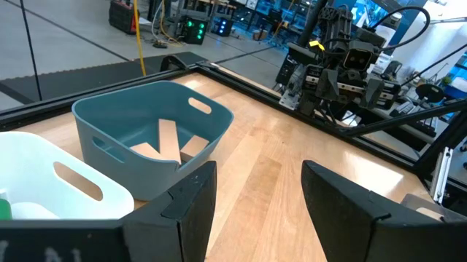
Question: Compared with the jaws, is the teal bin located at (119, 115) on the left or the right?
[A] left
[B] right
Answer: A

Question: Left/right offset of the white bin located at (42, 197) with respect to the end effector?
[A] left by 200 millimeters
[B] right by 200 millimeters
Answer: A

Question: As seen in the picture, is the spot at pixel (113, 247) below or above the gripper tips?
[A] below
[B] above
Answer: A

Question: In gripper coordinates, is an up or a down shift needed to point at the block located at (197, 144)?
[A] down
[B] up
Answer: A

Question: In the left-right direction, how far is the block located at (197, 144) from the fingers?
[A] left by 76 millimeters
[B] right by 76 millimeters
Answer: A

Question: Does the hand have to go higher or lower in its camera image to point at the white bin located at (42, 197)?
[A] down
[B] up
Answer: A

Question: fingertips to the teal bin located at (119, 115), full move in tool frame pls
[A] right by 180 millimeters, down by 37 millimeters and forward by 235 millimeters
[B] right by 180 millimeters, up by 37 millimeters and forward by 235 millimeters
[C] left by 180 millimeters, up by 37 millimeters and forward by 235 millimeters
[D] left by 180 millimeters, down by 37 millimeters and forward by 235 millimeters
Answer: D

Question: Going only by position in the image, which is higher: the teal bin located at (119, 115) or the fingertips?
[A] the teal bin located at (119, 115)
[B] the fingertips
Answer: A

